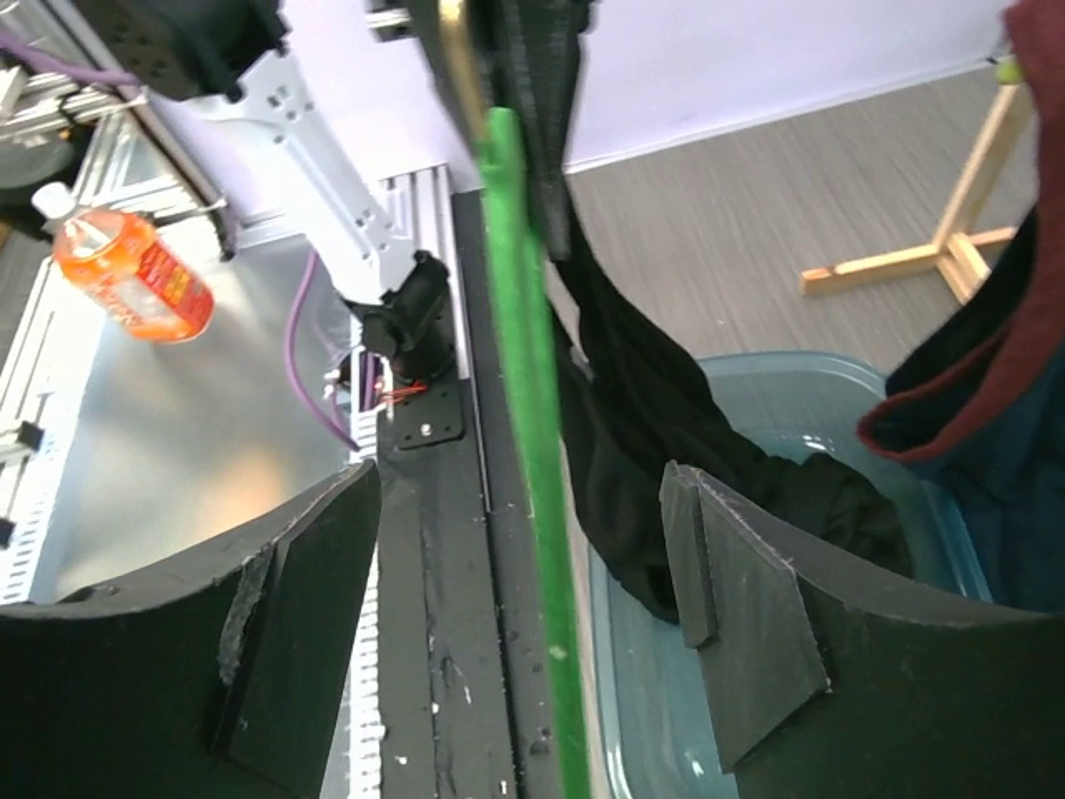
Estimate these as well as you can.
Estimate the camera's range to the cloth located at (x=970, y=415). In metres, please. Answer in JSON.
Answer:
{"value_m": 0.319}
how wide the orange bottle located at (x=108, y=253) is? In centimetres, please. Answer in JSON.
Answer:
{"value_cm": 9.9}
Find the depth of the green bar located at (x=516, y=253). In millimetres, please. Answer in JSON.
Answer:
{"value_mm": 147}
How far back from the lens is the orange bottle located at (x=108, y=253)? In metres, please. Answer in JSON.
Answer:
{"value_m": 0.649}
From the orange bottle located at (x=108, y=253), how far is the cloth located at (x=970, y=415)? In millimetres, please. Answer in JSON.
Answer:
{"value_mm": 740}
